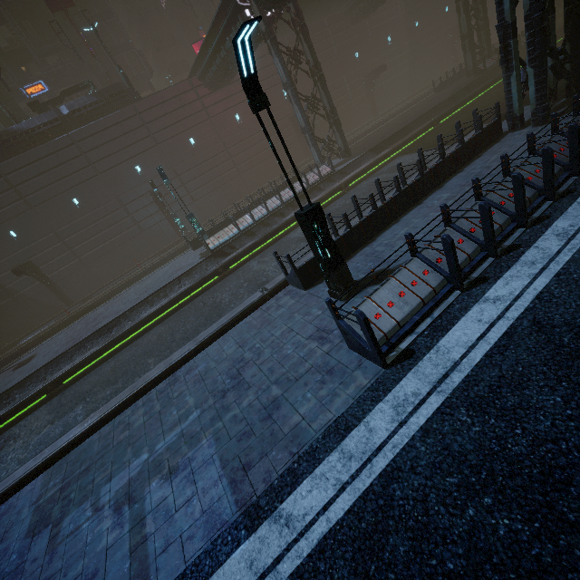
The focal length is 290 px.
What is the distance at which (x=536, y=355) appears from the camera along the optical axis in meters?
4.15

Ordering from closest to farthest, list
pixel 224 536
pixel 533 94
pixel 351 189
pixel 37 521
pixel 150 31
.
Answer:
pixel 224 536 < pixel 37 521 < pixel 533 94 < pixel 351 189 < pixel 150 31

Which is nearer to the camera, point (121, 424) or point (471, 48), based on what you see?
point (121, 424)

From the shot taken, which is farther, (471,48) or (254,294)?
(471,48)

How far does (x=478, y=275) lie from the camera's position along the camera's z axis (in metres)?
5.95

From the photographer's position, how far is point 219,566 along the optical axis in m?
3.82

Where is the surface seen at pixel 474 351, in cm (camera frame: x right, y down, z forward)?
(296, 98, 466)

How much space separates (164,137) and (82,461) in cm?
2919

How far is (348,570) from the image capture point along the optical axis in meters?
3.21

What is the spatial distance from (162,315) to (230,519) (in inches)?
515

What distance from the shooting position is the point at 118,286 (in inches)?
934

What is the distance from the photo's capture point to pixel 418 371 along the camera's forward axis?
15.8 feet

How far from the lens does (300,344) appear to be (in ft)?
22.4

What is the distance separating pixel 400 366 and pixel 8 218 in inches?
1275

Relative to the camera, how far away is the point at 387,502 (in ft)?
11.7

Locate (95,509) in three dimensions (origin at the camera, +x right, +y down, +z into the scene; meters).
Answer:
(-3.74, 4.23, 5.59)

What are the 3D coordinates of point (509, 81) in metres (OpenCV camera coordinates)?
(8.14, -7.74, 10.74)

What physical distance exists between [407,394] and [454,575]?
210 centimetres

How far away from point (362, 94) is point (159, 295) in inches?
1454

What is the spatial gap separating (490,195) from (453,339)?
4.17 metres

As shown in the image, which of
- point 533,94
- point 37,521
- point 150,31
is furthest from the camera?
point 150,31

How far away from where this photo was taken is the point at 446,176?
10719 millimetres

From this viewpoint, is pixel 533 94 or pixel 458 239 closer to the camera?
pixel 458 239
